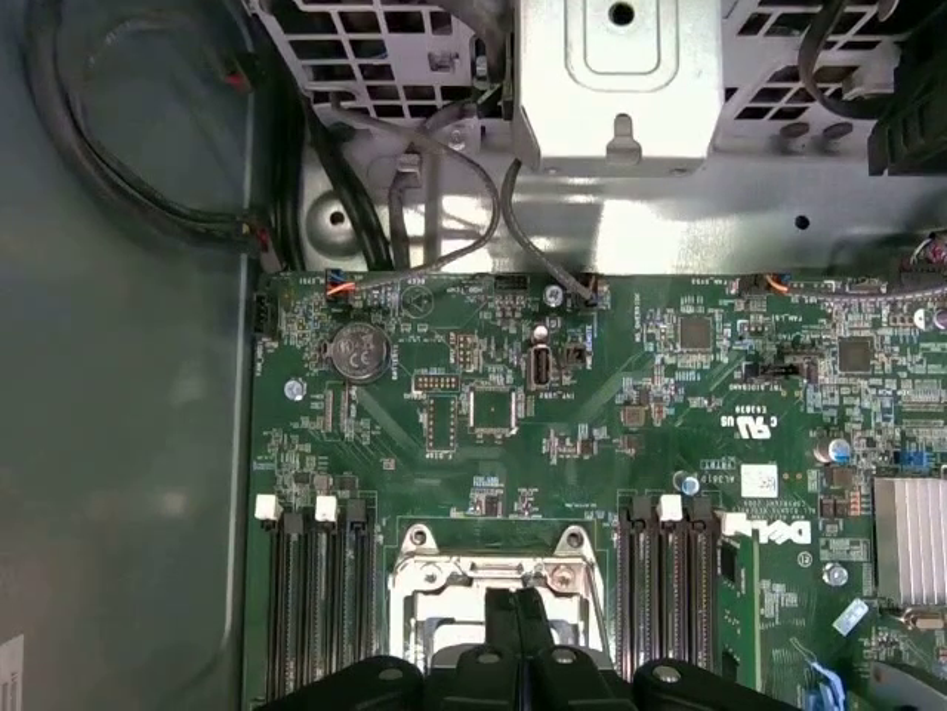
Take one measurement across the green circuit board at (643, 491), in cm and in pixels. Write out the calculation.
Actual size ≈ 22.4 cm
Edges: (250, 491), (870, 491)
Apparent size = 870 - 250 = 620 px
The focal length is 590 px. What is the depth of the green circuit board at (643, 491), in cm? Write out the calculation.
Depth = focal length * actual size / apparent size = 590 * 22.4 / 620 = 21.3 cm
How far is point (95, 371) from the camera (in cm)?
13.2
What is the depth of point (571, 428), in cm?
21.2
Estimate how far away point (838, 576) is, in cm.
20.4
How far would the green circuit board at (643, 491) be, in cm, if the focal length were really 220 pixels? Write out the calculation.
Depth = focal length * actual size / apparent size = 220 * 22.4 / 620 = 7.9 cm
